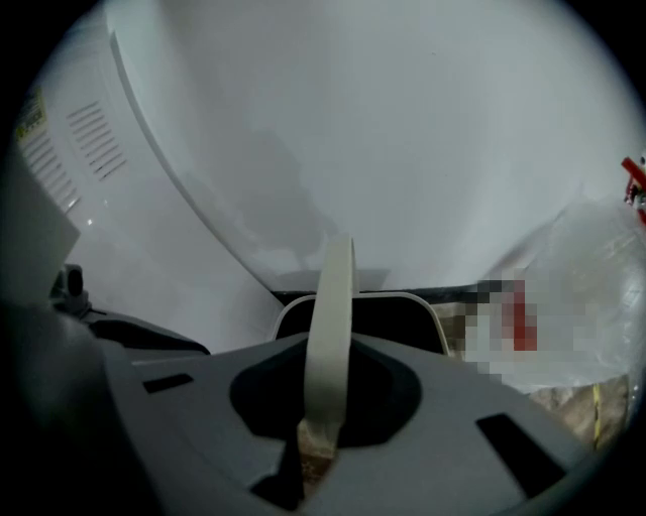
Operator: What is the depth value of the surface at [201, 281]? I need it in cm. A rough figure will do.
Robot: 24
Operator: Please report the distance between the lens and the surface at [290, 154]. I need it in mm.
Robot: 159
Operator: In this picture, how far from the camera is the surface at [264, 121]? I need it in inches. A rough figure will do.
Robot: 5
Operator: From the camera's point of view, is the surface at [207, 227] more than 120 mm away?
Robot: yes
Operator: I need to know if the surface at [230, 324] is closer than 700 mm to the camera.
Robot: yes
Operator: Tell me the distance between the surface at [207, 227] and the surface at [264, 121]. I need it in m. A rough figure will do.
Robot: 0.25
